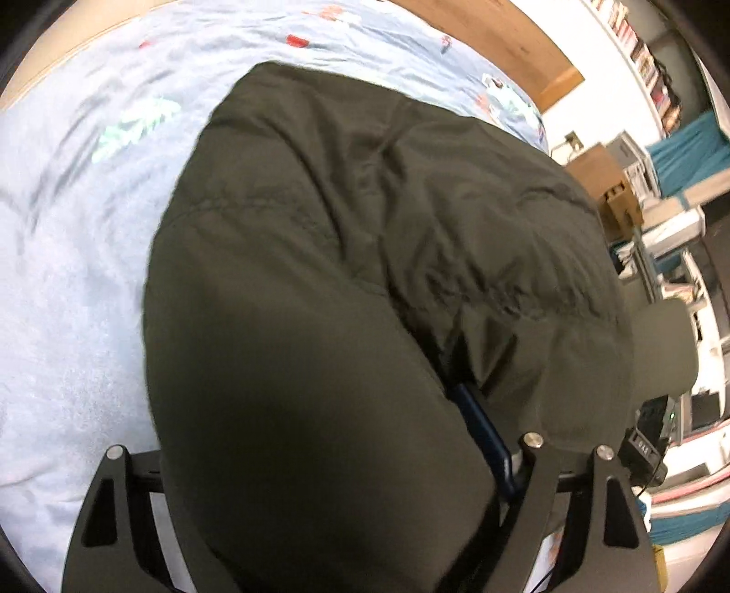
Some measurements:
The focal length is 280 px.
The distance between the camera and the surface at (435, 75) comes out to 545 mm.
The distance between the camera and the surface at (127, 272) comes out to 134 mm.
The vector from the surface at (124, 254) to the surface at (123, 283) has a length of 21 mm.
